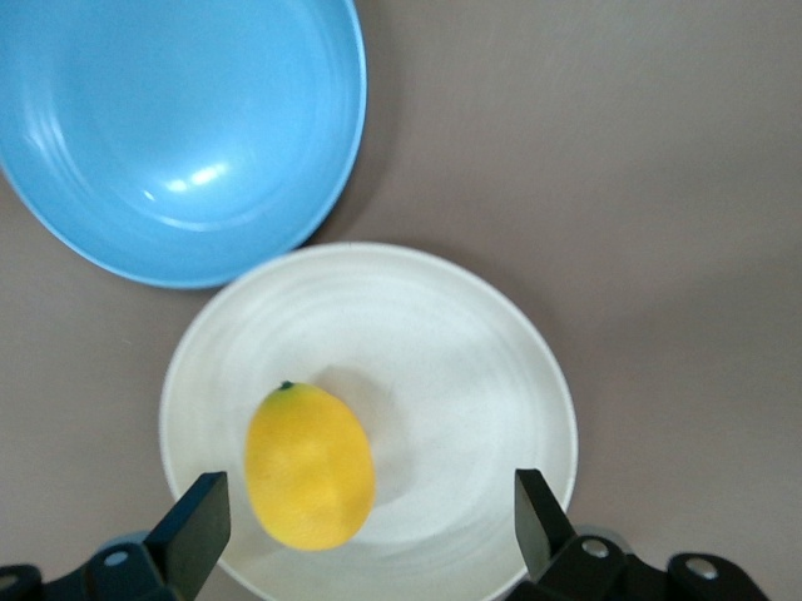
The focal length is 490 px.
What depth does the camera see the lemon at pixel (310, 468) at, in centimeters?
21.8
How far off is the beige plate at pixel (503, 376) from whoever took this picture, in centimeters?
24.6
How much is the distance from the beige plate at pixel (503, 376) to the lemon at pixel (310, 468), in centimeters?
10.4
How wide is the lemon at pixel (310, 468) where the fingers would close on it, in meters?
0.061
